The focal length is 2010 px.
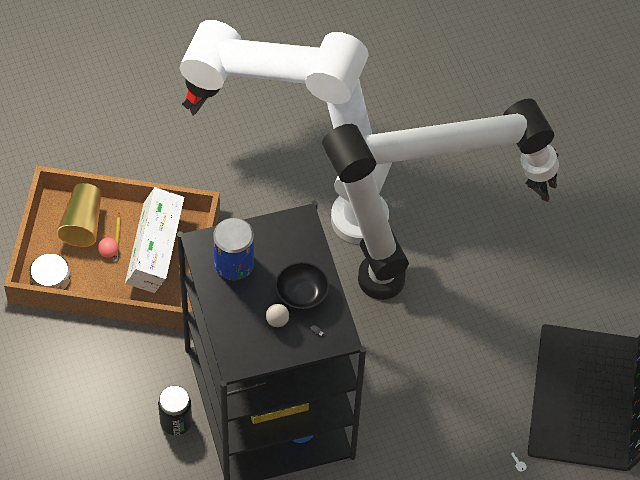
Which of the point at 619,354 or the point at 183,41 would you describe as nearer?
the point at 619,354

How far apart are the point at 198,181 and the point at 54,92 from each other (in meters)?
0.402

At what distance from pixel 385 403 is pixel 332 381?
0.362m

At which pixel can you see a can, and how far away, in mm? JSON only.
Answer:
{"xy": [50, 271], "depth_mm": 4241}

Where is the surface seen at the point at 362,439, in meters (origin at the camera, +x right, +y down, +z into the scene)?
(0.087, 0.407, 4.104)

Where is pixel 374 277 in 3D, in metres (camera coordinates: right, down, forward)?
(0.115, 0.079, 4.236)

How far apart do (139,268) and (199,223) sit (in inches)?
9.54

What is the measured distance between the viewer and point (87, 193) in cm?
426.6

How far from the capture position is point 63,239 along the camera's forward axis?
4272mm

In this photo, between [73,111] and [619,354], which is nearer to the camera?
[619,354]

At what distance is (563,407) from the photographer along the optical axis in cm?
413.9

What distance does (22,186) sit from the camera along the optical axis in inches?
172.81

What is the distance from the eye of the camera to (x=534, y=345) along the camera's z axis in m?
4.223

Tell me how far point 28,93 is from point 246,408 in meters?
1.107

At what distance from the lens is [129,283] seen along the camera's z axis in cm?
421.3

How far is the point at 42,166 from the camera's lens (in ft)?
14.200

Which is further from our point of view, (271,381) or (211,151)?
(211,151)

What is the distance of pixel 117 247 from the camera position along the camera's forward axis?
168.47 inches
